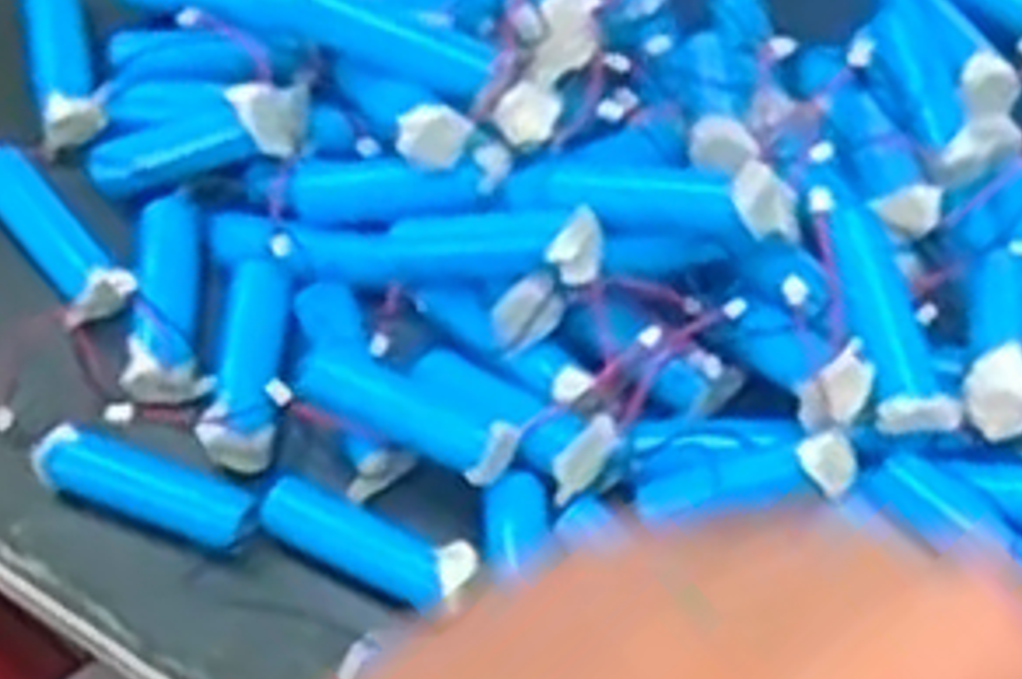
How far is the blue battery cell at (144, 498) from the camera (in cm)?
44.3
